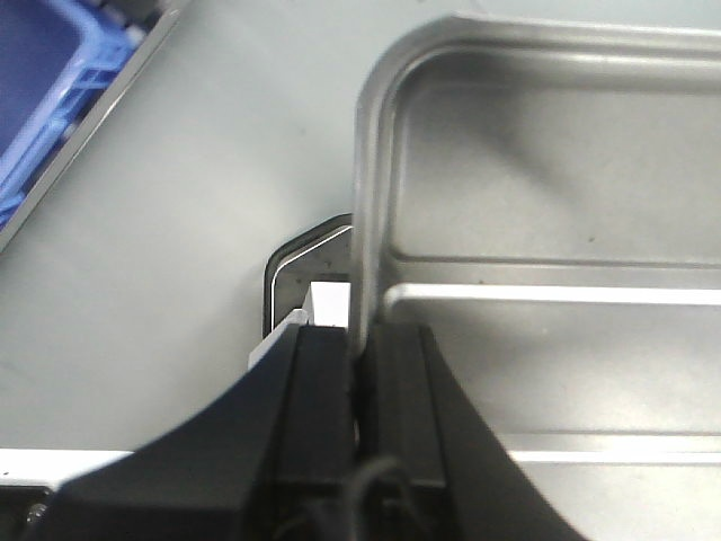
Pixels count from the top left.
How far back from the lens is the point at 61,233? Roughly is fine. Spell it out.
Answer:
Ninety-seven centimetres
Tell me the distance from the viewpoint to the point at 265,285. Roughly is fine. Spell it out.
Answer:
One hundred centimetres
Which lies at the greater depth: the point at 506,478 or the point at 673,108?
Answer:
The point at 673,108
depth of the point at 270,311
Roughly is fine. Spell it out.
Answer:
One hundred two centimetres
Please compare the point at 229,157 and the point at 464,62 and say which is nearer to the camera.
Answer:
The point at 464,62
